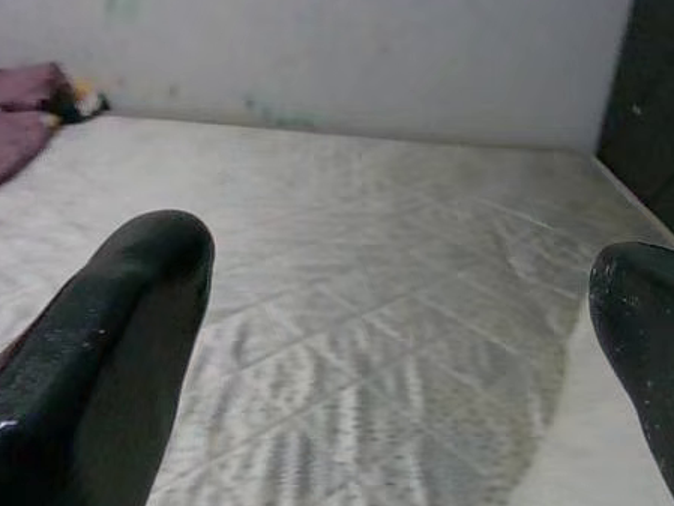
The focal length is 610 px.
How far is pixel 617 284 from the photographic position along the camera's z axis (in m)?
0.093

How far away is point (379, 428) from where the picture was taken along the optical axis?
63.2 cm

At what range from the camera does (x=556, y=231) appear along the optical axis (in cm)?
104.3

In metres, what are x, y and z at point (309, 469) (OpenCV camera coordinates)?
(-0.025, 0.202, 0.582)

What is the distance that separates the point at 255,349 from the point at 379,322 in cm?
16.2

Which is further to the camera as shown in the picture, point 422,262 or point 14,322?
point 422,262

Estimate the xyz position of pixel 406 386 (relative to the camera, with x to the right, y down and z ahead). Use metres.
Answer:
(0.077, 0.149, 0.688)

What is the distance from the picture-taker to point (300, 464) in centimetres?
58.7

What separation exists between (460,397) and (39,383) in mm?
656

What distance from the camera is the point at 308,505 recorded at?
0.548m

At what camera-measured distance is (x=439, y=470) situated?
0.588 metres

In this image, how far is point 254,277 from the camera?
863mm

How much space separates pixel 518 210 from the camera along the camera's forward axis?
1.108 m

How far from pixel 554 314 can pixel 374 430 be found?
13.53 inches

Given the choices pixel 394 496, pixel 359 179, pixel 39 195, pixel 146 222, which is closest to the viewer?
pixel 146 222

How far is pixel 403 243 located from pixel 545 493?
567mm

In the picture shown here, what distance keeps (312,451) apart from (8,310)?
43.3 cm

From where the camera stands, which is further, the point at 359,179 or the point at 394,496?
the point at 359,179

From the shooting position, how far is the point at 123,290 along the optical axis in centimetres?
7.5

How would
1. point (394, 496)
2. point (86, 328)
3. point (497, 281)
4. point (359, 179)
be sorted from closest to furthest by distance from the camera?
point (86, 328) < point (394, 496) < point (497, 281) < point (359, 179)

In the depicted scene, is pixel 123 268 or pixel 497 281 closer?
pixel 123 268

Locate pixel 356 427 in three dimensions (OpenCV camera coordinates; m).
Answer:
(0.020, 0.177, 0.630)

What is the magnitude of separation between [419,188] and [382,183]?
0.241 ft
